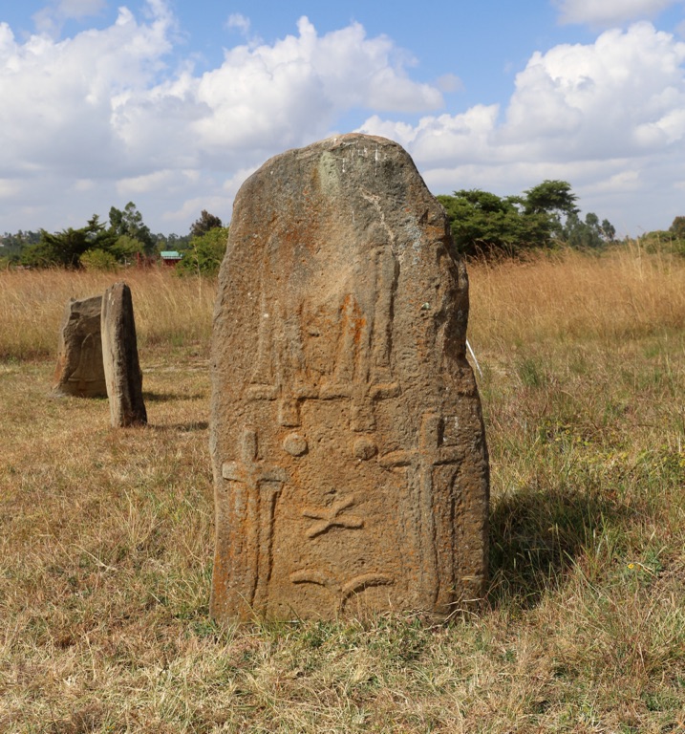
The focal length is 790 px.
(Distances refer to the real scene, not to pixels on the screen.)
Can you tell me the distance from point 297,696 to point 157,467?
2.40m

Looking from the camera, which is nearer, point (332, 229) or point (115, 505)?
point (332, 229)

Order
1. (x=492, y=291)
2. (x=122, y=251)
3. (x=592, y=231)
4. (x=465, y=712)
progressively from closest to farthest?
(x=465, y=712)
(x=492, y=291)
(x=592, y=231)
(x=122, y=251)

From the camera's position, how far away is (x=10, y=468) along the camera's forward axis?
477cm

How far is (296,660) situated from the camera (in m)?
2.54

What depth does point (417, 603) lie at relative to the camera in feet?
8.82

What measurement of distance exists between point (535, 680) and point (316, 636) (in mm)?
725

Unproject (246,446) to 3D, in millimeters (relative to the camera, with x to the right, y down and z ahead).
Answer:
(-327, 270, 2688)

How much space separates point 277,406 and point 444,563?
0.77 m

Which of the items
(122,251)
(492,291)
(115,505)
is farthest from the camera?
(122,251)

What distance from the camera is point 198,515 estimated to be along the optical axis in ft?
11.8

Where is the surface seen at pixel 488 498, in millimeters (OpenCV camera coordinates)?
(498, 447, 2701)

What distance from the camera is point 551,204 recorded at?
887 inches

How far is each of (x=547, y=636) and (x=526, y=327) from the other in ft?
20.2

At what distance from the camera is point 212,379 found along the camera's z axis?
8.93 feet

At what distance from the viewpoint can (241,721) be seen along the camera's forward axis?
2.27m

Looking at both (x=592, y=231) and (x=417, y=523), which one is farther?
(x=592, y=231)

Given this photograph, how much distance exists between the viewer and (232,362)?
2.70 meters

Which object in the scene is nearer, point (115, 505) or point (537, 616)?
point (537, 616)

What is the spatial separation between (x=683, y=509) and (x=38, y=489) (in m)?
3.22

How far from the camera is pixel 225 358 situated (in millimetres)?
2701

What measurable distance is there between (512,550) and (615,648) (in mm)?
723

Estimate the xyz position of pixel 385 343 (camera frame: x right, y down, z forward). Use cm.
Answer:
(14, -8, 263)
